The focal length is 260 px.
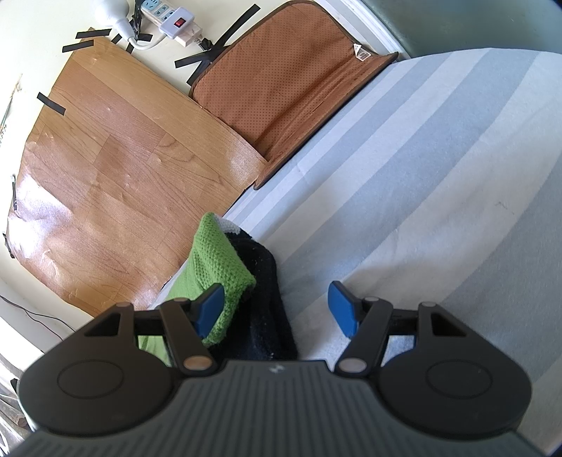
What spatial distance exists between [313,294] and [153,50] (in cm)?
53.0

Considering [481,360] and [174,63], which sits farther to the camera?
[174,63]

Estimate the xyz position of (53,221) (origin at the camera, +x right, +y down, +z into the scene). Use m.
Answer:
(-0.548, -0.016, 0.467)

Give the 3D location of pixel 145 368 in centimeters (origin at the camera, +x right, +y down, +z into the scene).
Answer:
(-3.2, 3.4, 5.1)

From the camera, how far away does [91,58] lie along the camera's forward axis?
337mm

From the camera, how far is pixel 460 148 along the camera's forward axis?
13.4 centimetres

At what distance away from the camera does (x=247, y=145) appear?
454mm

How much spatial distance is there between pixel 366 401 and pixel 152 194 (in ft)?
1.688

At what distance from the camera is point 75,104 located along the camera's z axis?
1.222 ft

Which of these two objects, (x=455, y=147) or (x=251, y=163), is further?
(x=251, y=163)

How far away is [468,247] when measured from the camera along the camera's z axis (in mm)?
99

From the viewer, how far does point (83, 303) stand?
613mm

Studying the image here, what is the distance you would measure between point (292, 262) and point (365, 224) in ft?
0.235

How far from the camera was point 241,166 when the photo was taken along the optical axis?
46.8cm

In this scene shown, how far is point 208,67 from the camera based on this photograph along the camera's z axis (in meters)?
0.436

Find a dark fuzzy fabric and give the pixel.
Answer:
(267, 299)

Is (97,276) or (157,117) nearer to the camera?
(157,117)

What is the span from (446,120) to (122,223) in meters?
0.571
